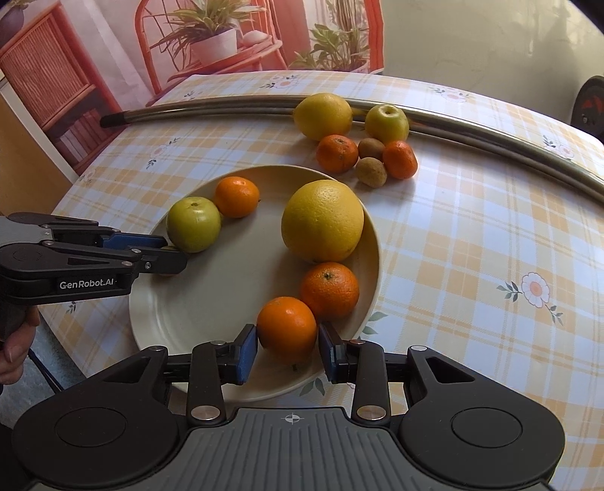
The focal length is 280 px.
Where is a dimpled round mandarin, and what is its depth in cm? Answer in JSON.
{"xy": [287, 328], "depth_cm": 13.2}
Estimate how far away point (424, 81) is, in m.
1.03
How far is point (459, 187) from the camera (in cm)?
22.4
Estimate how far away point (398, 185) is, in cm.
23.9
